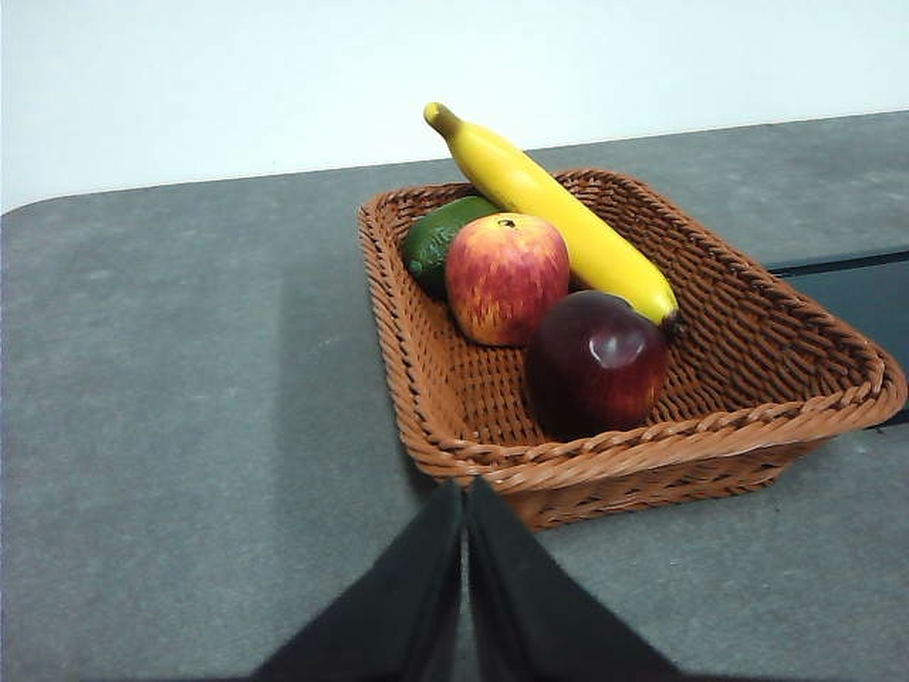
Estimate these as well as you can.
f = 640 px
1. If someone looks at a mirrored copy of this photo, which side, right or left, should they search for the banana? Format: JSON
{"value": "left"}
2. From the viewpoint of someone looking back toward the camera, is the banana on their left or right? Format: JSON
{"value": "left"}
